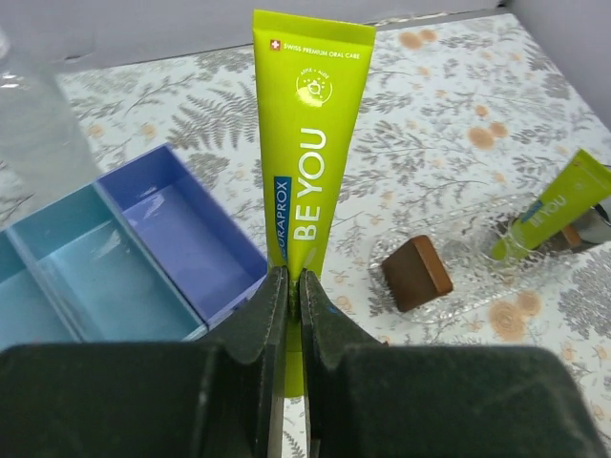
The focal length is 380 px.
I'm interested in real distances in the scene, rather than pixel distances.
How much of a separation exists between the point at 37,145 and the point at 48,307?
6.01 inches

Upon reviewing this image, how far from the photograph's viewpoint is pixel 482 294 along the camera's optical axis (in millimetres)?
434

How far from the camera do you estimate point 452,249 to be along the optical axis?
0.451 meters

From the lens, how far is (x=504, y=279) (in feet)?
1.469

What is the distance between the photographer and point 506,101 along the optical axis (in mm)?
583

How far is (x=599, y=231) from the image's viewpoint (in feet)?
1.252

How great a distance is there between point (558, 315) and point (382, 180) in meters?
0.264

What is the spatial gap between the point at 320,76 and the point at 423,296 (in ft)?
0.900

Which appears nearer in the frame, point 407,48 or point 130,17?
point 130,17

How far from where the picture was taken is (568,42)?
65.8 centimetres

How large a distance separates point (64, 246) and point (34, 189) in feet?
0.220

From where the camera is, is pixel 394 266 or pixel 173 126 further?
pixel 173 126

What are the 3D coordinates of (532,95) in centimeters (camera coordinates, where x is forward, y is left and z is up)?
(60.2, -38.1, 22.2)

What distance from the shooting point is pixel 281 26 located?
0.130m

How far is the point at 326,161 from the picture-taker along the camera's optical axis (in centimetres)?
13.4

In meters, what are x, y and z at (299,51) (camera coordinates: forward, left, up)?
(0.132, 0.000, 0.064)

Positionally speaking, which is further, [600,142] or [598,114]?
[598,114]
